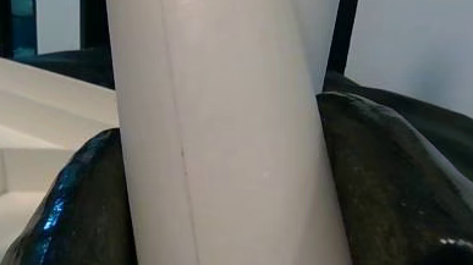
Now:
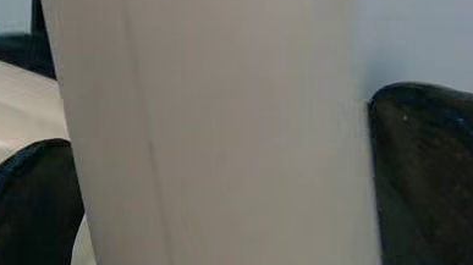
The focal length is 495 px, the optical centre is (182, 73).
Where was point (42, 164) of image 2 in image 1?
on the gripper
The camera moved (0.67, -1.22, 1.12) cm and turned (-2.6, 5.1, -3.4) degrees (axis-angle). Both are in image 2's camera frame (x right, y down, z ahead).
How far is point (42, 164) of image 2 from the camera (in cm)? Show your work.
Match in image 1: it moves with the camera, so can't triangulate
Depth ≈ 8.1 cm
